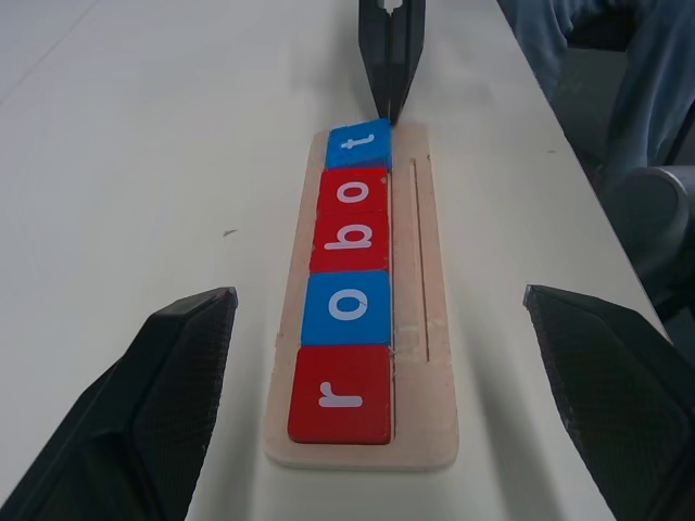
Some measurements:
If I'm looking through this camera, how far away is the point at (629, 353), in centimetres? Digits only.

6.8

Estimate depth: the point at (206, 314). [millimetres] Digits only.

85

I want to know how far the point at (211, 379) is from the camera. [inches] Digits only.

3.3

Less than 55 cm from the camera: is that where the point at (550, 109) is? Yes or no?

yes

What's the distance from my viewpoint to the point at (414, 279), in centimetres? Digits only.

16.2

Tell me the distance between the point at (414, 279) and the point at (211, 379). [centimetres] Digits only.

9.5

